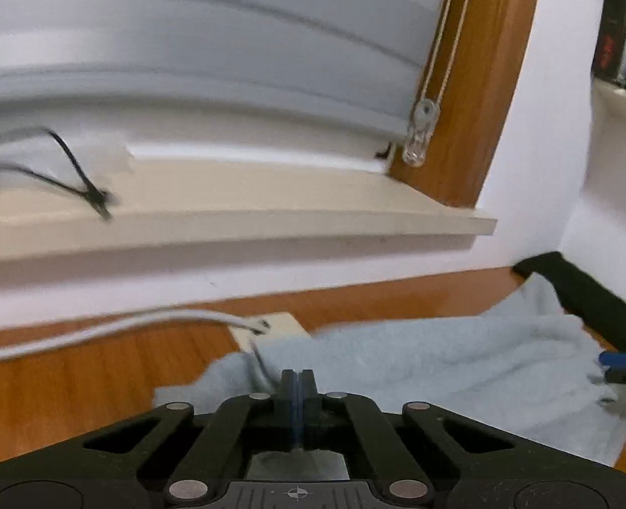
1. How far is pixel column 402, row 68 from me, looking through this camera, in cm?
The depth is 42.6 cm.
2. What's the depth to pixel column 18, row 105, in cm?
Depth: 22.9 cm.
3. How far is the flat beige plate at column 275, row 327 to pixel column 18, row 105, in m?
roughly 0.312 m
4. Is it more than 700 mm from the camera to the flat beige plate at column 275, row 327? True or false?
false
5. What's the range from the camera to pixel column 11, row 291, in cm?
Around 23.2 cm.
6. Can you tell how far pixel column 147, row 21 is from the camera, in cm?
About 25.7 cm.
